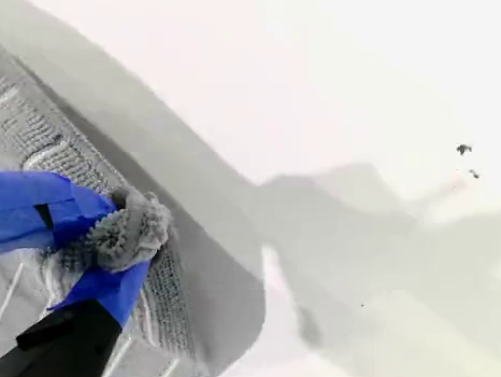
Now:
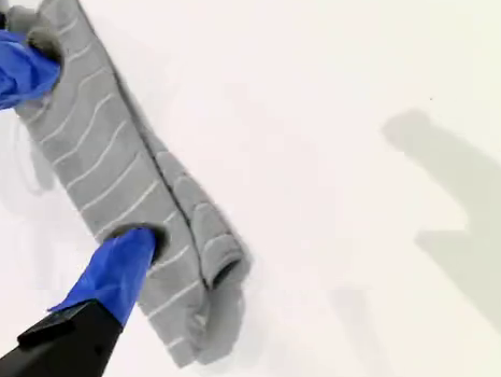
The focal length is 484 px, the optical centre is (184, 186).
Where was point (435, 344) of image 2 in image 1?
out of view
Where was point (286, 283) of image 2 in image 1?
out of view
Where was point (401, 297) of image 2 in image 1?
out of view
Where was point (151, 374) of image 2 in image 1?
out of view
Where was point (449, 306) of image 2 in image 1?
out of view
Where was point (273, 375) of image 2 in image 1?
out of view
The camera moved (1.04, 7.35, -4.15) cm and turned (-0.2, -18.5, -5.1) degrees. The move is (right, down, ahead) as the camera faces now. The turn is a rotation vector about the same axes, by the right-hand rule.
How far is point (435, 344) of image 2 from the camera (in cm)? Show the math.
In image 1: out of view, so can't triangulate
Estimated depth ≈ 18.8 cm
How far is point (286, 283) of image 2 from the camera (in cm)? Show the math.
In image 1: out of view, so can't triangulate
Estimated depth ≈ 23.2 cm
